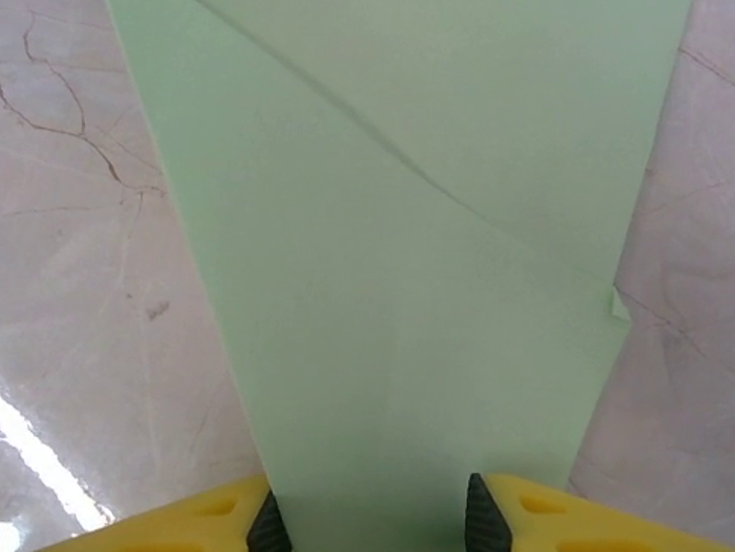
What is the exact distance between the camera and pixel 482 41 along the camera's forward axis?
0.12 meters

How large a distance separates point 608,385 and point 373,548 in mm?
52

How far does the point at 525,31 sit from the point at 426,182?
39 mm

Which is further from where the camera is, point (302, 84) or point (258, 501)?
point (302, 84)

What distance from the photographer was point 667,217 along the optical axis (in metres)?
0.12

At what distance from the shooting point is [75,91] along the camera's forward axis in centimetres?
11.6

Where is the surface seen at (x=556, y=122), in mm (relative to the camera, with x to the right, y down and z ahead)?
(38, -31, 120)

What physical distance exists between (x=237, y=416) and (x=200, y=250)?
0.104ft

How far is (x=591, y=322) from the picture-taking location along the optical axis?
112mm

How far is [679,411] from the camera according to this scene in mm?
109

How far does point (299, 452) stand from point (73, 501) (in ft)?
0.13

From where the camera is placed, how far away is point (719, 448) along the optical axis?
0.355ft

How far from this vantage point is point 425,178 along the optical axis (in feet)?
0.39

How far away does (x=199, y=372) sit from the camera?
4.22 inches

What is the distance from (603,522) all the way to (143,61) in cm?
11.3

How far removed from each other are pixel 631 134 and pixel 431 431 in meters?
0.07

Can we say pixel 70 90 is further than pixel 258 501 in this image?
Yes

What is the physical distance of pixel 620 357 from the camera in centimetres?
11.1

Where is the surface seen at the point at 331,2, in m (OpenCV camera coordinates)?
(-0.008, -0.058, 0.126)

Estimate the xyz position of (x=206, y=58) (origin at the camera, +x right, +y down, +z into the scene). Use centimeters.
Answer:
(-3.3, -4.4, 12.2)
